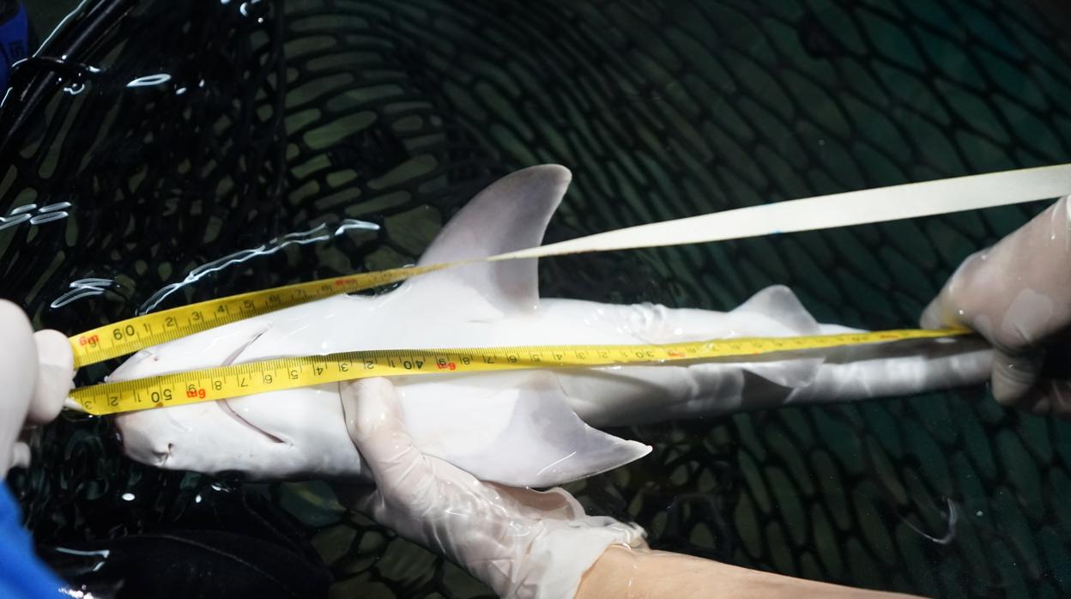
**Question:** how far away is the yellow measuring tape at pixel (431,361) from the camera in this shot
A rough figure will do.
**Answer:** 19 inches

